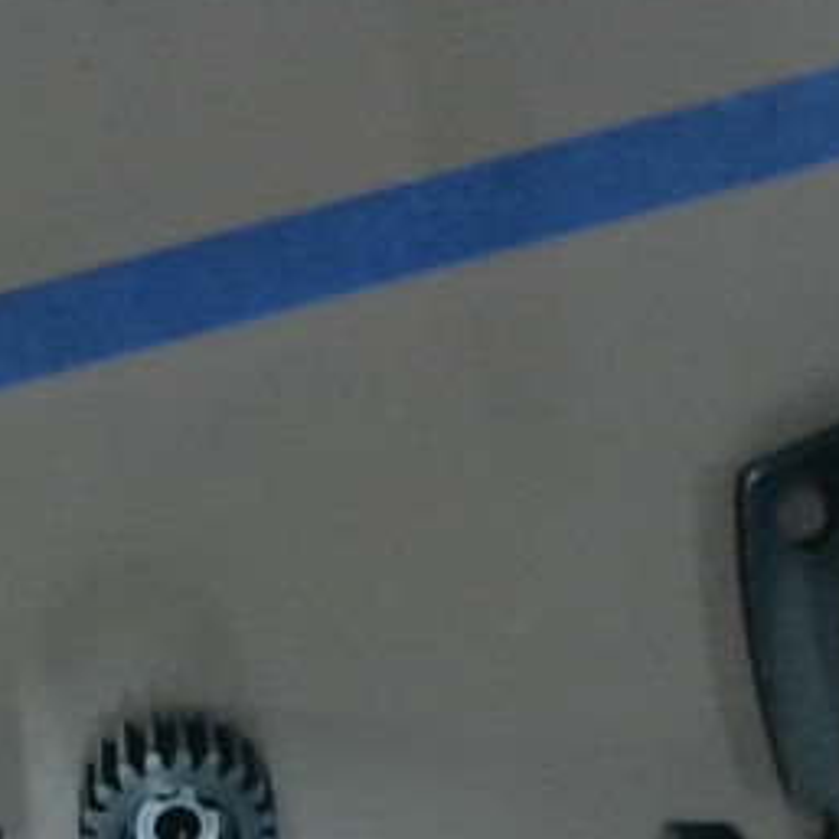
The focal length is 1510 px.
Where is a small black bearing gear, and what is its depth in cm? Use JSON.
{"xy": [177, 801], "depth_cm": 16.5}
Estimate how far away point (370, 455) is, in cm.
16.6
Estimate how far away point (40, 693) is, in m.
0.168
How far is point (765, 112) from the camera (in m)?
0.162
